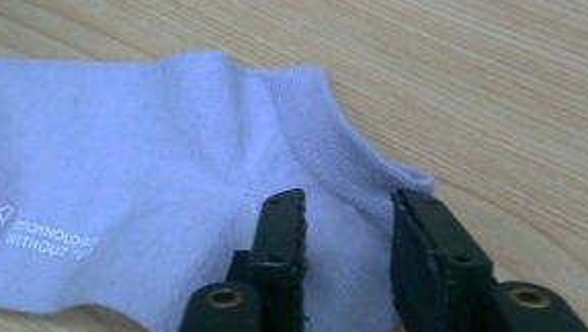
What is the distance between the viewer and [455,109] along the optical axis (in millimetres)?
133

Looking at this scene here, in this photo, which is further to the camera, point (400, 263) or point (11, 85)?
point (11, 85)

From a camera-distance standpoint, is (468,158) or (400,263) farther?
(468,158)

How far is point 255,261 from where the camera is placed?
0.071m

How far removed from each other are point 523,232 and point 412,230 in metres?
0.048

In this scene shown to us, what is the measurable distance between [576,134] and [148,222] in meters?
0.117

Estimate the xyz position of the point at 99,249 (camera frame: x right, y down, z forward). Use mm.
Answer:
(-43, 18, 98)

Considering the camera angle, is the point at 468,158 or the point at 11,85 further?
the point at 11,85

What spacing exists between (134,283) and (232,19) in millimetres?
105

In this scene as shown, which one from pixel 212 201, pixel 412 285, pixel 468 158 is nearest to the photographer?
pixel 412 285

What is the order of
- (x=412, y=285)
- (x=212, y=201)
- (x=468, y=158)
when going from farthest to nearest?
(x=468, y=158)
(x=212, y=201)
(x=412, y=285)

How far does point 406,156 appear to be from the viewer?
12.6 centimetres

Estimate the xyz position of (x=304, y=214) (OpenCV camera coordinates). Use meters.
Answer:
(0.002, 0.010, 0.090)

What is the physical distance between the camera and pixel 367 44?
0.494 ft

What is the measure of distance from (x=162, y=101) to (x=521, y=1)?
124 millimetres

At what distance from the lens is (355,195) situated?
100 millimetres

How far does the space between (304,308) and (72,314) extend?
2.50 inches

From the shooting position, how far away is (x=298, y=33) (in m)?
0.156

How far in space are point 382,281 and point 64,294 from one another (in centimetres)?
8.0

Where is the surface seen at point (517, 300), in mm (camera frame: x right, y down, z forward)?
(34, 21, 65)

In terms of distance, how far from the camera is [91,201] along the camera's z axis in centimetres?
10.8

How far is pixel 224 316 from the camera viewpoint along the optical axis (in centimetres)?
6.3

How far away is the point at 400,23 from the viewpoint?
0.505 ft
